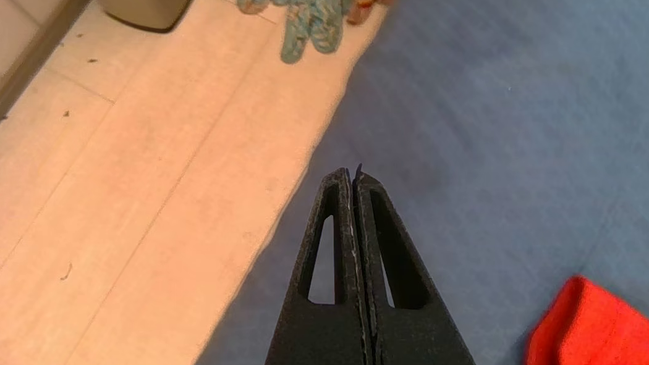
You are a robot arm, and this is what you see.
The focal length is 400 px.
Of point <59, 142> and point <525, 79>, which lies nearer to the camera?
Weighing point <59, 142> against point <525, 79> for camera distance, the nearer is point <525, 79>.
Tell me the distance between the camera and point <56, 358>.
From the lens, point <56, 358> is about 0.597 m away.
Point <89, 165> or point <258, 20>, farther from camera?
Of point <89, 165> and point <258, 20>, the one farther from the camera is point <258, 20>.
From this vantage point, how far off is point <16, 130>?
In this image, the depth of point <16, 130> is roughly 0.675 m.
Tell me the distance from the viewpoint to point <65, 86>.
From the look of it, point <65, 86> is 0.702 m from the camera.
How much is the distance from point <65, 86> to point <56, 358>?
Going straight from point <65, 86> to point <56, 358> covers 0.458 m.
